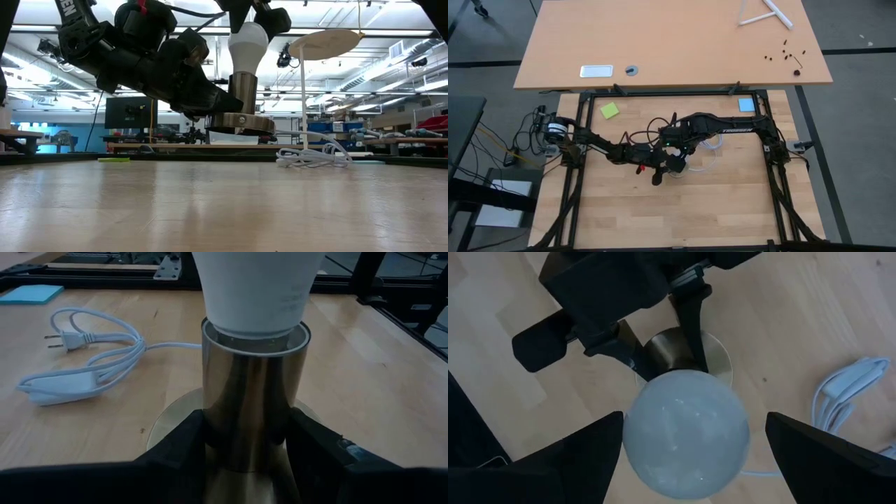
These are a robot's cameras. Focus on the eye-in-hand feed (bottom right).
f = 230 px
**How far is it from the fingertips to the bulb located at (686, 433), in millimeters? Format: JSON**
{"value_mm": 12}

